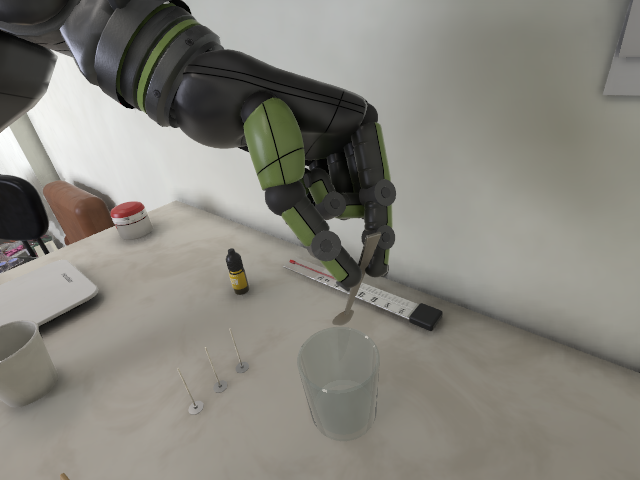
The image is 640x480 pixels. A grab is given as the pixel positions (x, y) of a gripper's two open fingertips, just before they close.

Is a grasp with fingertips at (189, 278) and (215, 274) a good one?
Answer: No

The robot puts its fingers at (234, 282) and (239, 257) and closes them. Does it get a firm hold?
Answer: Yes

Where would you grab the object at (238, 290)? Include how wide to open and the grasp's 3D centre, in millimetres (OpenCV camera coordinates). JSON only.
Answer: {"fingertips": [[223, 272], [248, 267]], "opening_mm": 35, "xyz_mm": [-117, 42, 483]}

